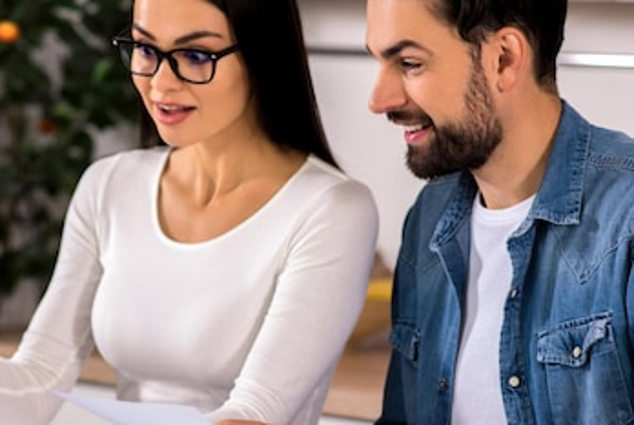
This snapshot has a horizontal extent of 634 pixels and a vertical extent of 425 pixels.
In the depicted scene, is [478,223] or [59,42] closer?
[478,223]

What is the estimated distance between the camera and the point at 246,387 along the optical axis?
2.25 meters

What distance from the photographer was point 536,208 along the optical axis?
209 cm

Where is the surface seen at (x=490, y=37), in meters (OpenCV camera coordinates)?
(0.19, -0.19, 2.10)

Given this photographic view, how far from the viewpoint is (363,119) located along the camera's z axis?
4131 millimetres

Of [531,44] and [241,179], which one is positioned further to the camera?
[241,179]

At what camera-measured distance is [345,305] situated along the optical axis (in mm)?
2364

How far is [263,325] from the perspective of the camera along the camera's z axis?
2.35 metres

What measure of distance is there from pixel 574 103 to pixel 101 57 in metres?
1.08

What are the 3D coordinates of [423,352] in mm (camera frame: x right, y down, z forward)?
(124, 164, 2219)

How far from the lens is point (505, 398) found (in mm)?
2103

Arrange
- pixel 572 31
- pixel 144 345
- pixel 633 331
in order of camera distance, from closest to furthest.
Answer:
pixel 633 331 < pixel 144 345 < pixel 572 31

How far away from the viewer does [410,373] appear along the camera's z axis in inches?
88.6

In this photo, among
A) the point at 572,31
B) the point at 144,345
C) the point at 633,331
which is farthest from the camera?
the point at 572,31

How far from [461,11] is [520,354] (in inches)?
15.0

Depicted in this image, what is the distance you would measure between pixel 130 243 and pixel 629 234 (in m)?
0.79

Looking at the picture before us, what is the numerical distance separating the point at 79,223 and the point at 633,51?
1.53 meters

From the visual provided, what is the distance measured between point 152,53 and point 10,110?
6.65 ft

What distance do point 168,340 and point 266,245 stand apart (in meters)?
0.18

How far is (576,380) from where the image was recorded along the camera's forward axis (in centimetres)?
204

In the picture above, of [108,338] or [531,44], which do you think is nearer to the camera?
[531,44]

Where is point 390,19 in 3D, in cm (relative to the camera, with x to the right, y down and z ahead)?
(8, -21, 211)

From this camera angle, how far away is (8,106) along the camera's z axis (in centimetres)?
423
